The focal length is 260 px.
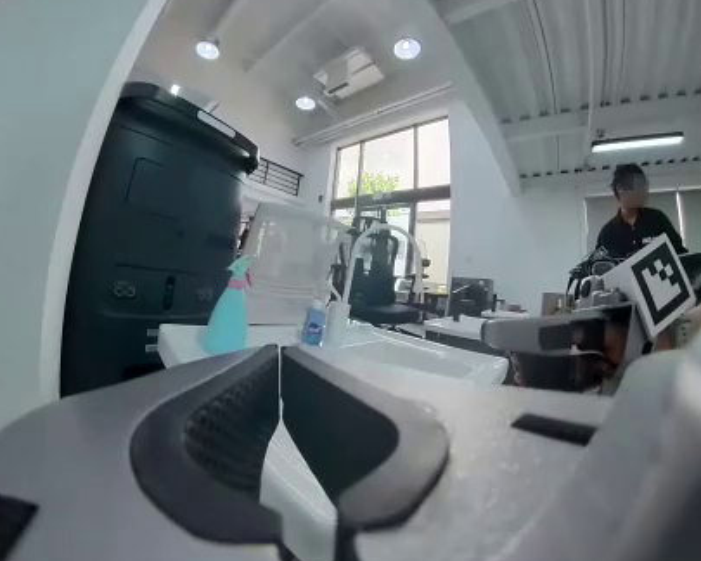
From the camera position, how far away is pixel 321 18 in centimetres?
335.7

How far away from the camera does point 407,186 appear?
553.4 centimetres

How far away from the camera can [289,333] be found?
681 millimetres

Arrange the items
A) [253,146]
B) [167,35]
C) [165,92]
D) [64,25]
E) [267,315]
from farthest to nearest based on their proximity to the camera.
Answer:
[167,35] > [267,315] > [253,146] > [165,92] > [64,25]

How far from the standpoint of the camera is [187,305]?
2.001ft

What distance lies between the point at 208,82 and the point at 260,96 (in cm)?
139.4

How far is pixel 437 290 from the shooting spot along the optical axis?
5097mm

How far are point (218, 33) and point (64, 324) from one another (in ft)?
20.271

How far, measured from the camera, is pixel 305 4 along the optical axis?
3.035 metres

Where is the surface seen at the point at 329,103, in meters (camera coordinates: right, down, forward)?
(-0.302, -4.325, 5.533)

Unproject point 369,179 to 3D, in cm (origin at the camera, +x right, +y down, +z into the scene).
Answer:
(52.6, -235.8, 599.5)

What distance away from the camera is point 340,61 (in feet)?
13.781

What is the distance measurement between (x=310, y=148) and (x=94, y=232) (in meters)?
7.097

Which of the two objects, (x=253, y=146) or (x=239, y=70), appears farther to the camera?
(x=239, y=70)

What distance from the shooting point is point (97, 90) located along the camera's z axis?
152 mm

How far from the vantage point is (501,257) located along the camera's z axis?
4493 mm

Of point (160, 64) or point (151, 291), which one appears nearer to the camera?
point (151, 291)

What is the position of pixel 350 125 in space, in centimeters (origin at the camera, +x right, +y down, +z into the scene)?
(16.2, -364.7, 562.0)

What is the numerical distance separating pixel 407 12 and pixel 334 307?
1880 millimetres

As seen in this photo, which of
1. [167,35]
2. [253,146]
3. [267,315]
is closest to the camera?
[253,146]

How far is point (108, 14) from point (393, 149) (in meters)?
6.285

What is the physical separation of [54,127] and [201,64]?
20.827 ft

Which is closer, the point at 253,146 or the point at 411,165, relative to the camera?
the point at 253,146
